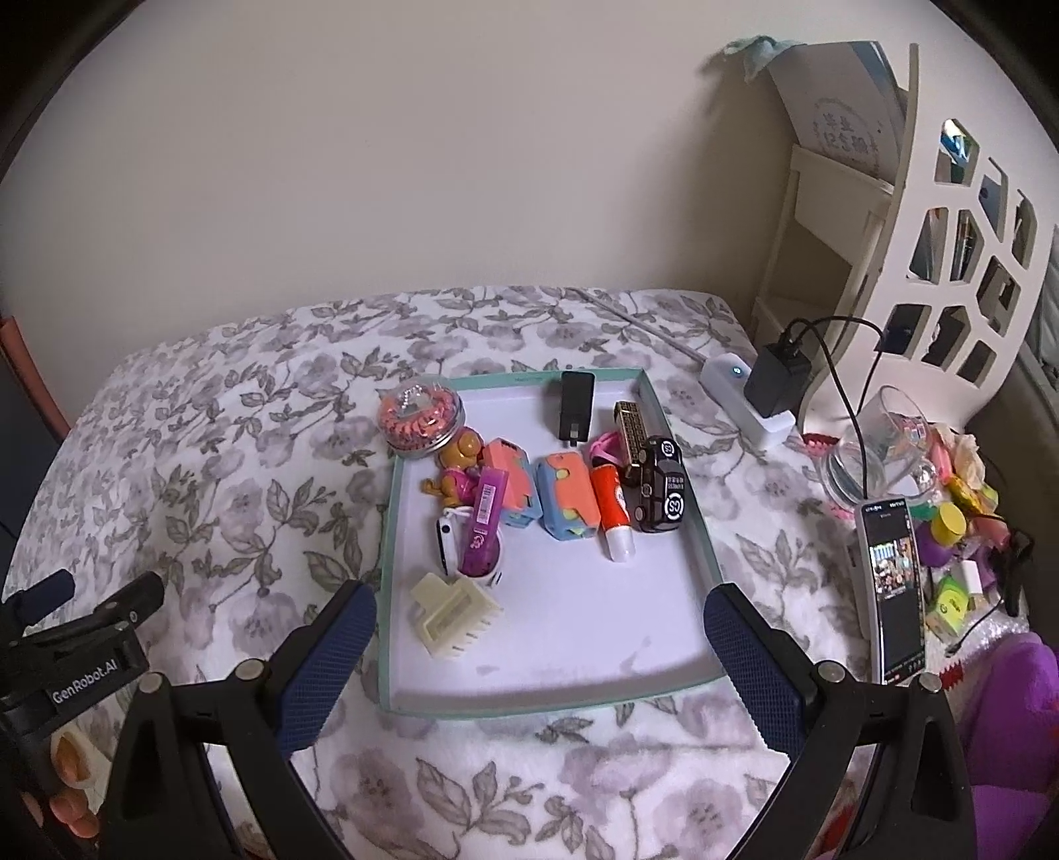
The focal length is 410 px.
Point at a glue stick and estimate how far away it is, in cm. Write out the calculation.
Location: (612, 512)
Opposite edges: (603, 463), (622, 562)
Apparent span = √((622 - 603)² + (562 - 463)²) = 101 px
Actual span ≈ 7.7 cm
Depth = focal length · actual span / apparent span = 410 · 7.7 / 101 = 31.3 cm
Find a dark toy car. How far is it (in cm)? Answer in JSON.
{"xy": [659, 487], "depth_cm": 28.6}
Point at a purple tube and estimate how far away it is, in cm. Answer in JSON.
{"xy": [483, 525], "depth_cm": 27.8}
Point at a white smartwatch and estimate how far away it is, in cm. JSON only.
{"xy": [446, 542], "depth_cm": 26.8}
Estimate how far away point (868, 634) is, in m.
0.236
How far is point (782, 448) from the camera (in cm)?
36.7
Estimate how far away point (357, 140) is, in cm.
38.6
